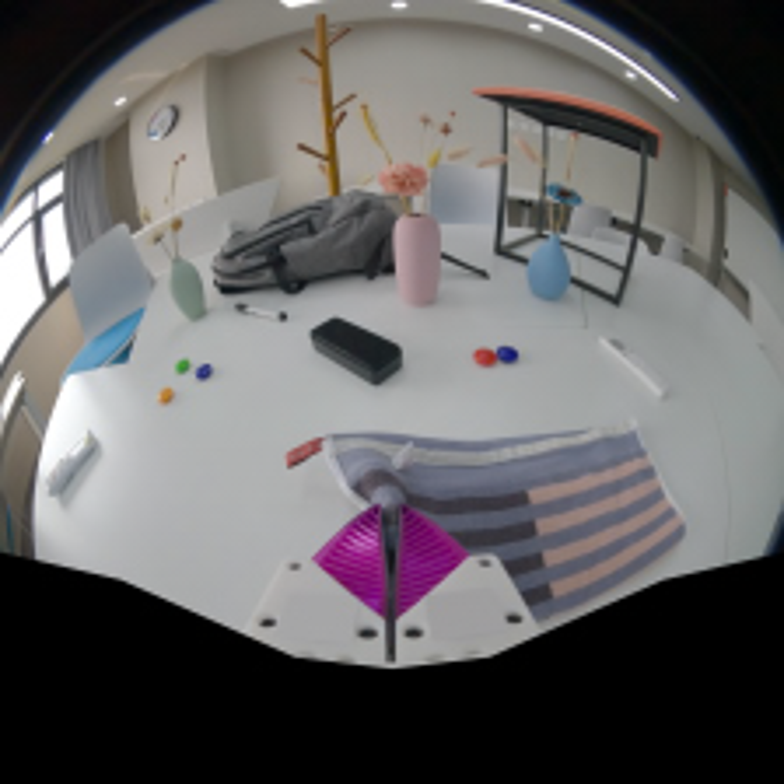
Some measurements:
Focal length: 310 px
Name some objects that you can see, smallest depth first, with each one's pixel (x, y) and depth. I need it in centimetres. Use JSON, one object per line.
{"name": "small colored candy", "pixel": [484, 355], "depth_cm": 38.3}
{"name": "small colored candy", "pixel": [505, 355], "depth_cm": 38.4}
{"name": "pink vase", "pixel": [414, 236], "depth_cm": 42.1}
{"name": "blue vase", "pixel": [547, 267], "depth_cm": 47.3}
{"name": "green vase", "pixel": [187, 292], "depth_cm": 49.5}
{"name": "gray backpack", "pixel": [348, 232], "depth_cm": 54.6}
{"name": "white chair", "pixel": [614, 236], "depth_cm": 92.9}
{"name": "white chair", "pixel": [204, 229], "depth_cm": 118.0}
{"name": "white chair", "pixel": [460, 194], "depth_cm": 123.6}
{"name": "white chair", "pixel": [582, 222], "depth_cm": 169.5}

